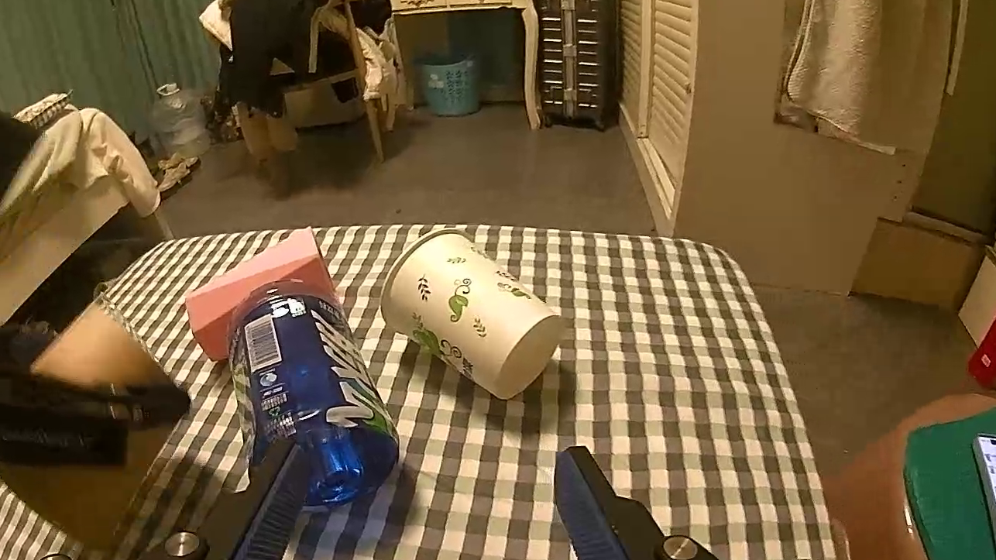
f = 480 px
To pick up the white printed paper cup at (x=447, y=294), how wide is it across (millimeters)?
roughly 55 millimeters
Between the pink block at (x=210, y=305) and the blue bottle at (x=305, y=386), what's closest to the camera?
the blue bottle
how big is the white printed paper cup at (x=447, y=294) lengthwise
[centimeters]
roughly 9.4 centimeters
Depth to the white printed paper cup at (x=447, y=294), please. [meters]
roughly 0.237 meters
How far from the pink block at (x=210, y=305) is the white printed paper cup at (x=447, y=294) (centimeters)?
roughly 14.9 centimeters
